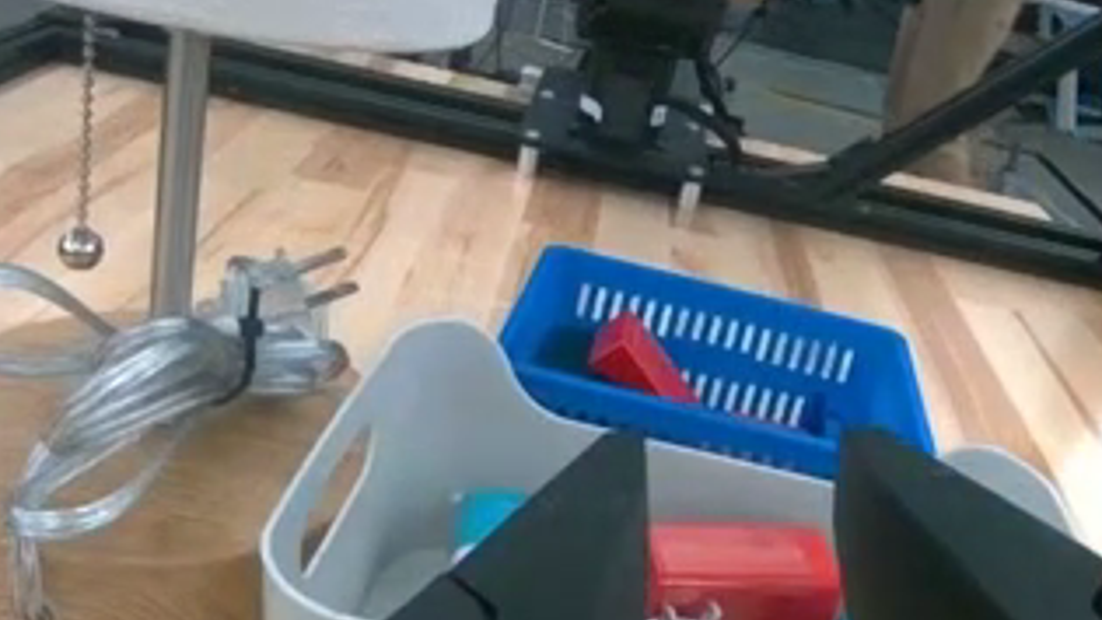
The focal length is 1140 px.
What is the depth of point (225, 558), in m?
0.30
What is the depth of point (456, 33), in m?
0.27
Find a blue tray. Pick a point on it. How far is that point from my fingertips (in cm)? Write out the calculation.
Where the fingertips would meet: at (756, 479), depth ≈ 11.0 cm
Blue tray: at (795, 373), depth ≈ 48.2 cm
Forward = object depth - fingertip depth = 48.2 - 11.0 = 37.2 cm
Right of the fingertips ≈ 5.1 cm
Down from the fingertips ≈ 2.0 cm
Straight-line distance = √(forward² + right² + down²) = √(37.2² + 5.1² + 2.0²) = 37.6 cm
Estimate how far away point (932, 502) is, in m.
0.09
